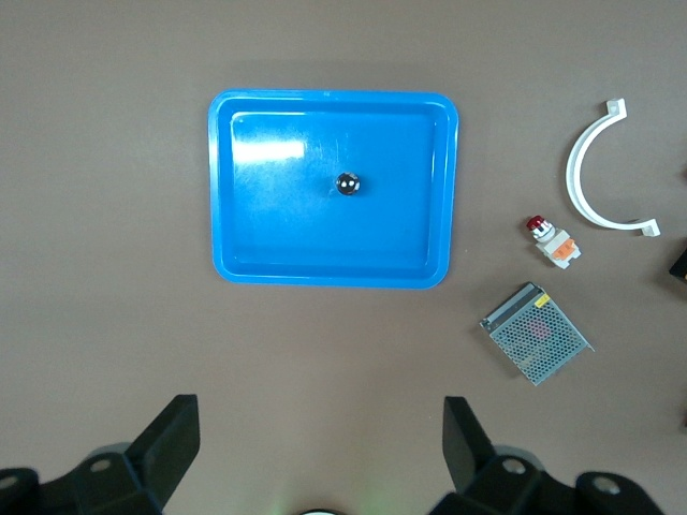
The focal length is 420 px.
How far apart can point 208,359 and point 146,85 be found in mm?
411

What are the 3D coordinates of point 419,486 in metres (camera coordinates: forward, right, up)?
(0.689, 0.120, -0.374)

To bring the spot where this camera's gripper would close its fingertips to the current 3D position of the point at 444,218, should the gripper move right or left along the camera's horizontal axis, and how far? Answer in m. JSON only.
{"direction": "right", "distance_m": 0.145}

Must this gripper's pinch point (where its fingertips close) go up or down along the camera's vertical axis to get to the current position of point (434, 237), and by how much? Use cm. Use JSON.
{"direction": "up", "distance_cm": 9.7}

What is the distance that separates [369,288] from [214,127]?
0.313 m

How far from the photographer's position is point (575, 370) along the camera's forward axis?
64.3 centimetres

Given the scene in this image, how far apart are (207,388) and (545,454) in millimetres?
558

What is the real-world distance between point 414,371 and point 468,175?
30.7 cm

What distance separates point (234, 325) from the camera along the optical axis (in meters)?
0.638

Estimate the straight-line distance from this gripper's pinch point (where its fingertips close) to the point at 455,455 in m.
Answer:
0.055

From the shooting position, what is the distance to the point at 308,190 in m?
0.597

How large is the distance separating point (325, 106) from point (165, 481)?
0.517m

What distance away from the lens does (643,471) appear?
67.6 cm

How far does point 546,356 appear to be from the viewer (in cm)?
60.1

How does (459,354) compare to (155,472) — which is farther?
(459,354)

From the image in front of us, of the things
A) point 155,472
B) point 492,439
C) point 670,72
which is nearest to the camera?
point 155,472

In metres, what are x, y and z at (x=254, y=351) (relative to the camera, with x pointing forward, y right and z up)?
(0.646, -0.143, -0.139)

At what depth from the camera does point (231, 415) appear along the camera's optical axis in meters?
0.668

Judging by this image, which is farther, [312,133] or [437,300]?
[437,300]

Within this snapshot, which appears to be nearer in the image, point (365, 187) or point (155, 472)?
point (155, 472)

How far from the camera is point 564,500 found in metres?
0.099

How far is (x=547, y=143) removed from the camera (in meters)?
0.579

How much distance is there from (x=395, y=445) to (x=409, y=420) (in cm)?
5.1

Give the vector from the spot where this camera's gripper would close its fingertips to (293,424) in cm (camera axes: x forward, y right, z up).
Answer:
(50.5, -7.6, -20.0)

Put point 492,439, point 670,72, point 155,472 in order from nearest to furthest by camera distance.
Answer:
point 155,472
point 670,72
point 492,439

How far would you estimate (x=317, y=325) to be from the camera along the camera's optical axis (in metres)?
0.636

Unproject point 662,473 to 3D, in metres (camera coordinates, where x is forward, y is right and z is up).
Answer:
(0.676, 0.516, -0.346)
